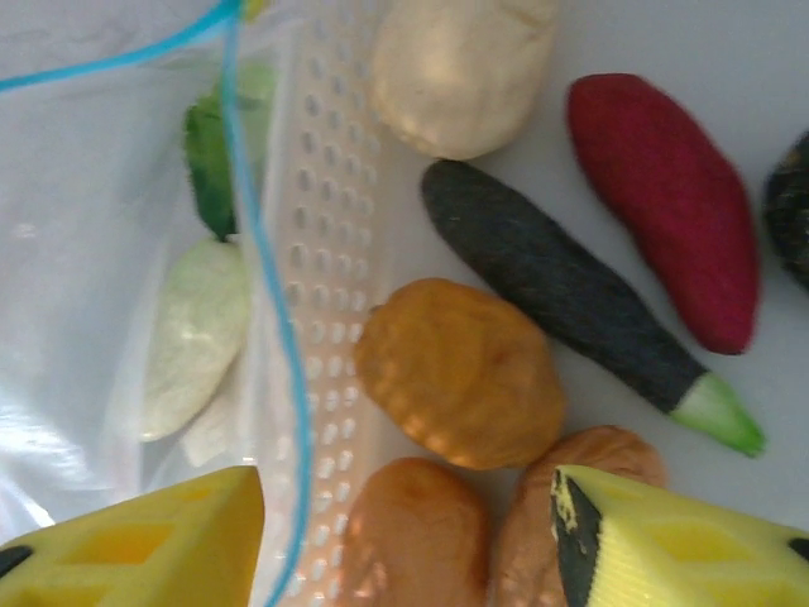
Should a planner that only sees the left half of the picture be able to grasp the eggplant at pixel (556, 297)? -> No.
When the gripper slides sideways to push the eggplant at pixel (556, 297), which side of the gripper leads, left or right, from the camera's view? -> Right.
